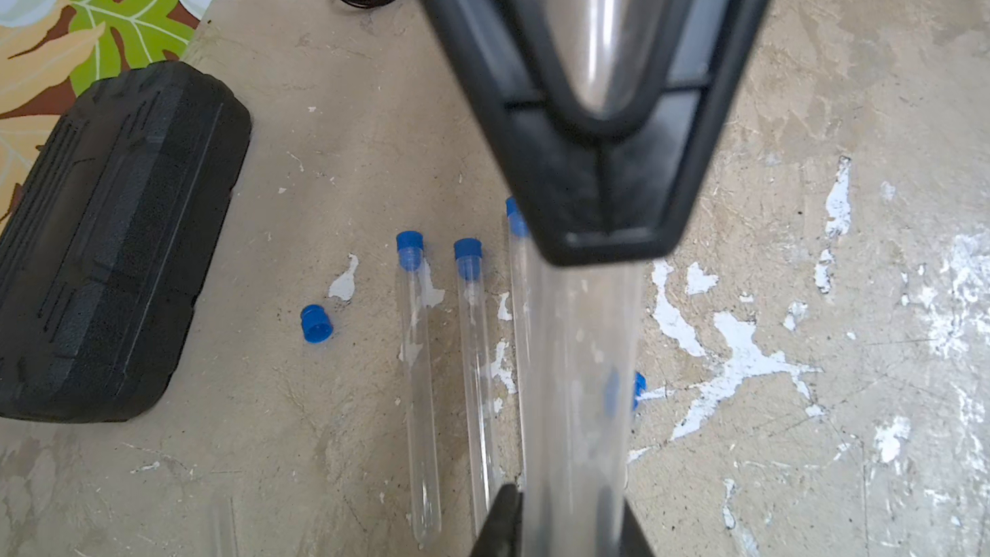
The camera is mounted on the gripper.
### Identify whether the test tube near (416, 353) is left or right of the gripper in the image.
[A] left
[B] right
[A]

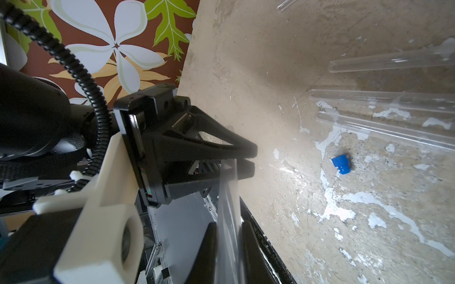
### Identify whether the blue stopper is left or right of the gripper in the image.
[A] left
[B] right
[B]

